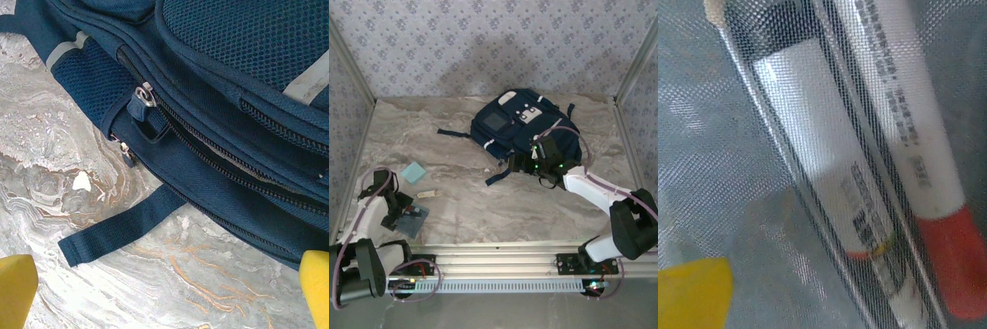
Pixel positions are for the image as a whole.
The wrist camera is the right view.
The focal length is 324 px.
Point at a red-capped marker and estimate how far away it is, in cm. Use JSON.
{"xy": [954, 261], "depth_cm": 9.6}
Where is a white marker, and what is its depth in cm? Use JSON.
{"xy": [818, 163], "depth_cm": 8.8}
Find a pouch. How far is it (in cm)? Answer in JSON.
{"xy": [687, 146], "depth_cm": 8.9}
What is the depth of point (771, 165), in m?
0.093
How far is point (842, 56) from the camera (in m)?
0.082
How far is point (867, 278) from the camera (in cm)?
9.8
